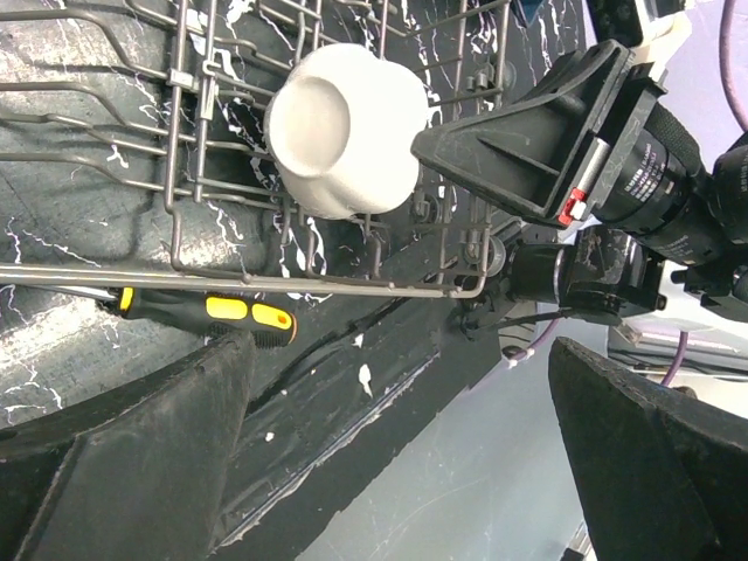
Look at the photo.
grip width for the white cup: 0.077 m.
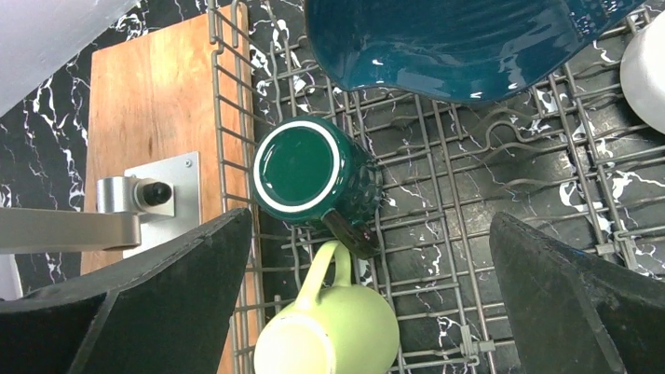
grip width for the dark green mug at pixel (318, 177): 0.071 m.
